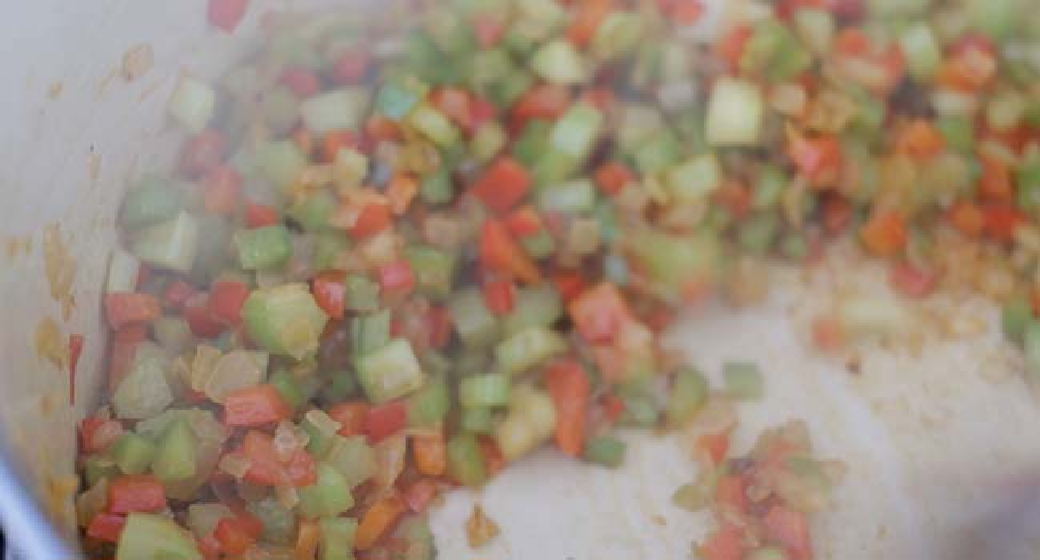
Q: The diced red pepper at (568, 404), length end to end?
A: 1.6cm
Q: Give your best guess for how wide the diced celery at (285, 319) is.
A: 1.1cm
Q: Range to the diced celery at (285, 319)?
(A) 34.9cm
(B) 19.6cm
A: A
